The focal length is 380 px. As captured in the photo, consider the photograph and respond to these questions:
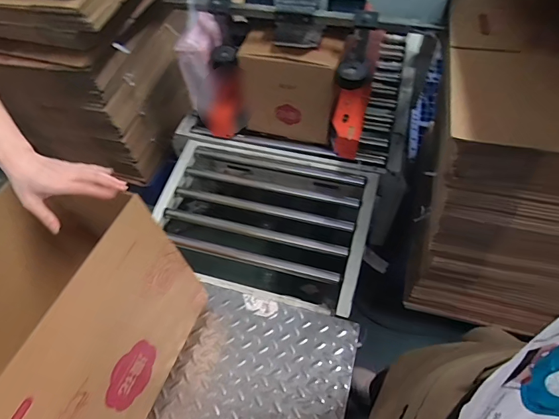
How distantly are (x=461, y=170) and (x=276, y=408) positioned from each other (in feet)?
1.976

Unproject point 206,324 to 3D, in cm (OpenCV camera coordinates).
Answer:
(-17.6, 27.6, 90.8)

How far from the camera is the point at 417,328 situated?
1.319 meters

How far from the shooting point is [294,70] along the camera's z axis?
98.7 centimetres

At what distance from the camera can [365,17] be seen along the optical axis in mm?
906

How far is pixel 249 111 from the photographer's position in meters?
1.142

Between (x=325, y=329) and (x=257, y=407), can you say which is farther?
(x=325, y=329)

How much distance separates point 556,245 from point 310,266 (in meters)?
0.533

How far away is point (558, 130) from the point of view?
636 millimetres

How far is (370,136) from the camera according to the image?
121.5 cm

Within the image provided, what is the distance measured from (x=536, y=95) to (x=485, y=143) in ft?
0.531

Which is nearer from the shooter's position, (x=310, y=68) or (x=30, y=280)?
(x=30, y=280)

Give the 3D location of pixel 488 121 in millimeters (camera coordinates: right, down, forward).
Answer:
(347, -147, 648)

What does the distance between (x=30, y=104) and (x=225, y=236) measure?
0.861m

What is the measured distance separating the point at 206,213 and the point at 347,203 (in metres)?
0.397

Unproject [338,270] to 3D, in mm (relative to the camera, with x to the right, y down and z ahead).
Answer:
(149, 154, 974)

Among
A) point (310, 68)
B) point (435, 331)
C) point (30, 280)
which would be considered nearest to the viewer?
point (30, 280)

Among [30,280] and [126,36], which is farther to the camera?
[126,36]

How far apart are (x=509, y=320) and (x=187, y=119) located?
1.168 m

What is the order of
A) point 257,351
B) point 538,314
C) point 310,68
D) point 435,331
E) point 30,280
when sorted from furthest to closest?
point 435,331 → point 538,314 → point 310,68 → point 257,351 → point 30,280

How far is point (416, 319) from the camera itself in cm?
131.6

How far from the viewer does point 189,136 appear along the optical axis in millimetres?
1208

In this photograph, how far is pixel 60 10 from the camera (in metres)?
0.905
